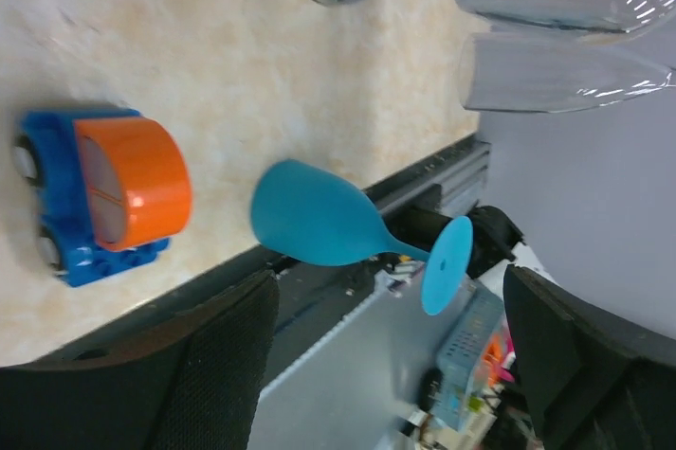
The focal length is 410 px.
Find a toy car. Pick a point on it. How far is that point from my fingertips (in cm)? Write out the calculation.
Where the fingertips would meet: at (396, 276), depth ≈ 14.9 cm
Toy car: at (98, 158), depth ≈ 18.5 cm
Forward = object depth − fingertip depth = 18.5 − 14.9 = 3.6 cm
Right of the fingertips ≈ -13.6 cm
Down from the fingertips ≈ -4.9 cm
Straight-line distance = √(forward² + right² + down²) = √(3.6² + (-13.6)² + (-4.9)²) = 14.9 cm
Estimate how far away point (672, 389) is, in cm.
6.1
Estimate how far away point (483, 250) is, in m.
0.49
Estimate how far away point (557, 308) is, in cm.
10.3
